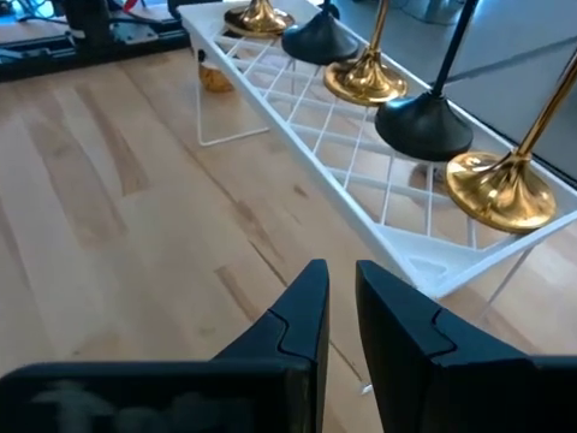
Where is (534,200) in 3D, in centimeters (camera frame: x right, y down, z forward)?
(14.0, -0.9, 21.4)

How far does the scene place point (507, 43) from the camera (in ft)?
10.039

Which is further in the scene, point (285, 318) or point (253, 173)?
point (253, 173)

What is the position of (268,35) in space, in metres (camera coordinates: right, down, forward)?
(-0.017, -0.162, 0.352)

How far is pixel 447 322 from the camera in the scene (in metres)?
0.069

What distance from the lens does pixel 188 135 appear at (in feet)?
1.590

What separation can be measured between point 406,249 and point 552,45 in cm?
386.8

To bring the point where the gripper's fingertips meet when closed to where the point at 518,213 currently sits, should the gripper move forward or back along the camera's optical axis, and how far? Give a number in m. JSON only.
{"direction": "forward", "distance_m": 0.101}

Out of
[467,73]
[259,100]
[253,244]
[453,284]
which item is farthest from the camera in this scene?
[467,73]

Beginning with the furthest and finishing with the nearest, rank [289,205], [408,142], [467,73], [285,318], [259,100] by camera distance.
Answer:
[467,73] → [289,205] → [259,100] → [408,142] → [285,318]

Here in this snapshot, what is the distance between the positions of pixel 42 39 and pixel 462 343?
0.700m

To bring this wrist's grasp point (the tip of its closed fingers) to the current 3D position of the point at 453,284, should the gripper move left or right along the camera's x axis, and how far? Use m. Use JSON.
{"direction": "right", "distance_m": 0.057}

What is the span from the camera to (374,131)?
0.269 m

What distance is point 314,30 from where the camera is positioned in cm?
33.1

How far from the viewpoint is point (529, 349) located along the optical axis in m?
0.319

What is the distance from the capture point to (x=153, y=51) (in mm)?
619

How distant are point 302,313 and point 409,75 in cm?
28.9

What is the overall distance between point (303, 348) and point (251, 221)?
0.338 metres

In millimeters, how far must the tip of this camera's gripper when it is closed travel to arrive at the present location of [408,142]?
167

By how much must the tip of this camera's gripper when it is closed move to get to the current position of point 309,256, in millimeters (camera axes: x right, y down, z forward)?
(3, 20, 263)

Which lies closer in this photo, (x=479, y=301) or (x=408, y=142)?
(x=408, y=142)

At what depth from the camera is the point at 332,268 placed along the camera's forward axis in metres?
0.364

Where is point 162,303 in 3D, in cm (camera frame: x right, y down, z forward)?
(-10.3, 7.2, 33.0)

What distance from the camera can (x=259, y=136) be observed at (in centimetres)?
49.3

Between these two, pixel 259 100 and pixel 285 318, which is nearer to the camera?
pixel 285 318

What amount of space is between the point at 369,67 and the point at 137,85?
38.0 centimetres

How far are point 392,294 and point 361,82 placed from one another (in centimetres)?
24.4
